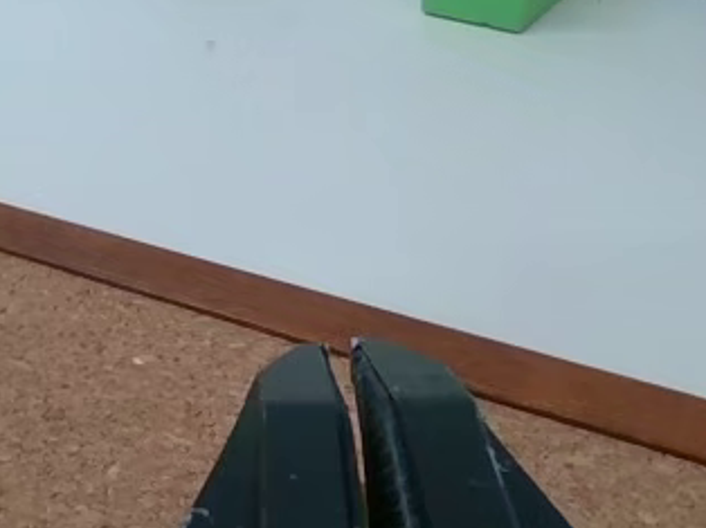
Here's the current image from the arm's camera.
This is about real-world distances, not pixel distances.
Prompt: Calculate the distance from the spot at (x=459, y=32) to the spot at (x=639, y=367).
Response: 7.8 inches.

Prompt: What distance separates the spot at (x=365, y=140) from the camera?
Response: 11.7 inches.

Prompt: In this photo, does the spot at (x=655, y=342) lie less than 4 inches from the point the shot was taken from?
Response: No.

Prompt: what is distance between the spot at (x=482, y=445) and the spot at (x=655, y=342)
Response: 6.2 inches.

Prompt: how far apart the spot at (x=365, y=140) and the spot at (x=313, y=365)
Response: 8.5 inches.

